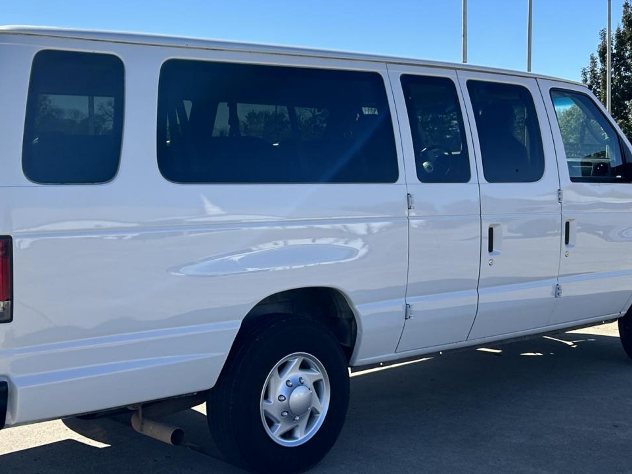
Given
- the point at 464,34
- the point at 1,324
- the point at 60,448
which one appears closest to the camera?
the point at 1,324

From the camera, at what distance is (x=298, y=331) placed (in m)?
4.71

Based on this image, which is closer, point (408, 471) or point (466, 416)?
point (408, 471)

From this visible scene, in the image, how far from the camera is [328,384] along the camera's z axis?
4906 millimetres

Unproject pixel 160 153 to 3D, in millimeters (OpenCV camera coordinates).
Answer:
(-737, -396, 4202)

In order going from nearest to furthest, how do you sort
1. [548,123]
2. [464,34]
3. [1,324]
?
[1,324], [548,123], [464,34]

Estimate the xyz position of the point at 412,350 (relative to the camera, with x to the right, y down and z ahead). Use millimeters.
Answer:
(578, 680, 5440)

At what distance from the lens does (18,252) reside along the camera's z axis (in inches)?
146

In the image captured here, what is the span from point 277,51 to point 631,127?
37.2 metres

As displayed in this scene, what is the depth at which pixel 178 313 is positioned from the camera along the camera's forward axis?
13.9 feet

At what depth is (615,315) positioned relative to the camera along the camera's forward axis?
22.9ft

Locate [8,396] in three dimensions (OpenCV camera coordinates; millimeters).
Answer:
(-1310, 681, 3760)

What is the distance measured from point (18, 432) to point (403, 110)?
121 inches

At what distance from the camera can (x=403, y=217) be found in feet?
17.0

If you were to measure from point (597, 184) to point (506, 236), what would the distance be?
1.11m

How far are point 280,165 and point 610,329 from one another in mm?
5576

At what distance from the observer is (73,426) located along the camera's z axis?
5316 millimetres

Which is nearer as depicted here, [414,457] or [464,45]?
[414,457]

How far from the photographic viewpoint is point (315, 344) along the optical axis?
4.80 m

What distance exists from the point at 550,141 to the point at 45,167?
3.70 m

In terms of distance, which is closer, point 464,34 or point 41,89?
point 41,89

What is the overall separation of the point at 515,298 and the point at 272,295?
1.97m

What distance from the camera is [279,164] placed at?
470 cm
